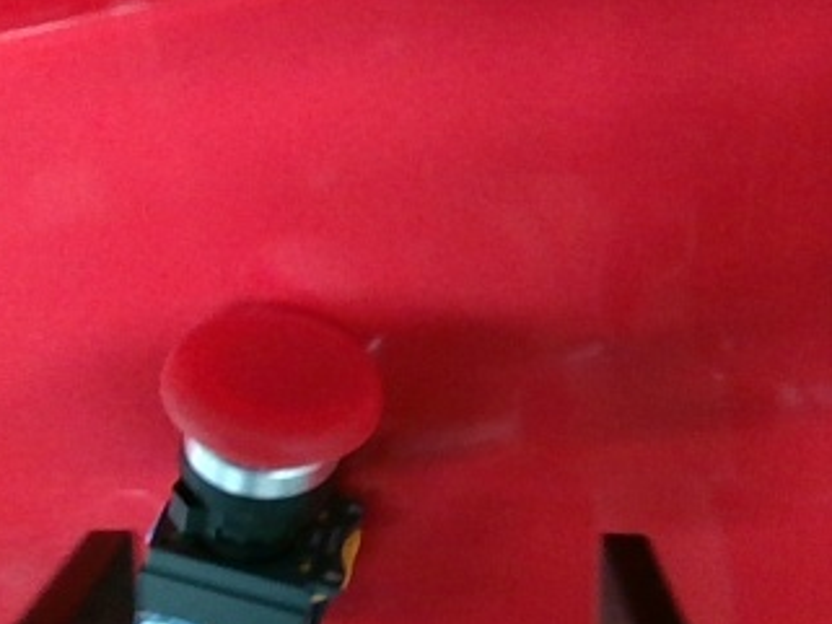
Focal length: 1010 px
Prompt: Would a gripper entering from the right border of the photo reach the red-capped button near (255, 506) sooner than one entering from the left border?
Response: no

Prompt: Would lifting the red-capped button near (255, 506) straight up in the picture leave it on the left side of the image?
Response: yes

